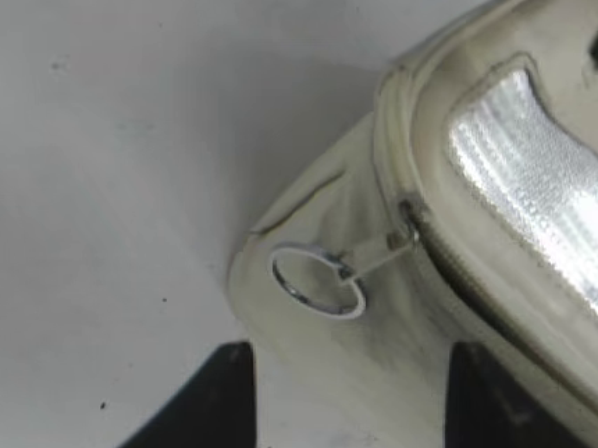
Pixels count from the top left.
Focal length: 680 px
left or right the zipper track at (477, 301): Right.
gripper advance to level with the zipper track at (477, 301): 4.1 cm.
